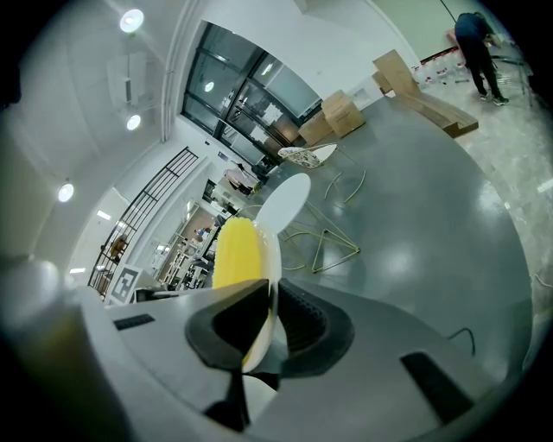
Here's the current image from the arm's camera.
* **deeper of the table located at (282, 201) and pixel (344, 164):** pixel (344, 164)
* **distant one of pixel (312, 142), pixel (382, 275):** pixel (312, 142)
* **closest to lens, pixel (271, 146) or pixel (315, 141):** pixel (315, 141)
